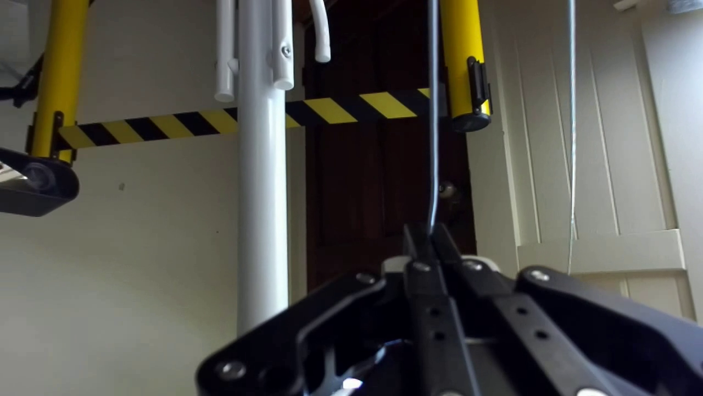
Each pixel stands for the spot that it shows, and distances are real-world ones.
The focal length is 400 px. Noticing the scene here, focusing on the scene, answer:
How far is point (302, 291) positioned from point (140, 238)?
697mm

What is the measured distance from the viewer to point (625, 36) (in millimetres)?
915

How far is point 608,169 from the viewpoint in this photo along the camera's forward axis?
0.91m

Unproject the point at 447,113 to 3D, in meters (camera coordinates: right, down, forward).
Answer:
(0.157, -0.148, 0.677)

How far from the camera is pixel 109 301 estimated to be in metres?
1.43

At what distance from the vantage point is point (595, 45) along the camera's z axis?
96.5cm

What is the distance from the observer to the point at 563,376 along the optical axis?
0.243 feet

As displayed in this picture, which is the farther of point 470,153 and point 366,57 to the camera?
point 366,57

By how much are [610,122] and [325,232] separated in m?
1.14

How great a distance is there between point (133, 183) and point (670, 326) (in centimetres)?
173.0

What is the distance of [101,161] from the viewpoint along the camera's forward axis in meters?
1.51

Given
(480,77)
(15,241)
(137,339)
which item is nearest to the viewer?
(480,77)

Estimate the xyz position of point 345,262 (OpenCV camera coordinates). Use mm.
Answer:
(-33, 245, 1609)

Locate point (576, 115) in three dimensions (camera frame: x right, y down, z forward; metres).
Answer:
(0.542, -0.210, 0.982)

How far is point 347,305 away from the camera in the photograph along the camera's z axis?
10.7 cm

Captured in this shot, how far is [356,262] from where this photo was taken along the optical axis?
5.096 feet

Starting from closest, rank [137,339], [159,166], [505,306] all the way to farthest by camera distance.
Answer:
[505,306], [137,339], [159,166]

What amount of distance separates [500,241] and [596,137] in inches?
13.63

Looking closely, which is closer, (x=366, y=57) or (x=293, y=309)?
(x=293, y=309)

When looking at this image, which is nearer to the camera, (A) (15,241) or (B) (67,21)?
(B) (67,21)

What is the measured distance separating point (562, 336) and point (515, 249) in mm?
1046

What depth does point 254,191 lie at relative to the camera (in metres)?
0.32

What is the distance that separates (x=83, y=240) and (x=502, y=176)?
142.0 centimetres
